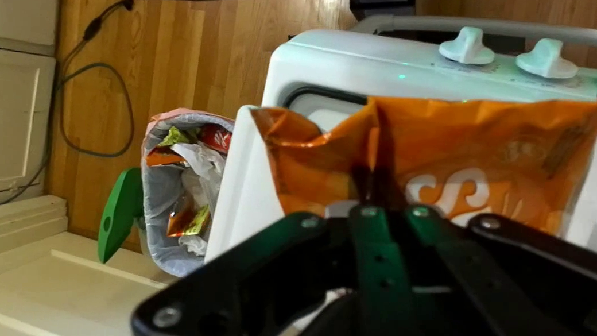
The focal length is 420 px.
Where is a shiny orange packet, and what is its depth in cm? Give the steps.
Position in the image: (483, 156)
Edge pixels: (270, 164), (588, 166)
Size in pixels = √((588 - 270)² + (166 - 164)²) = 318 px
True size ≈ 11.7 cm
Distance from the camera = focal length · true size / size in pixels = 420 · 11.7 / 318 = 15.5 cm
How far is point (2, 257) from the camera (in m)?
1.375
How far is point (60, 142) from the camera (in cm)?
166.7
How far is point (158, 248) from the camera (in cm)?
94.6
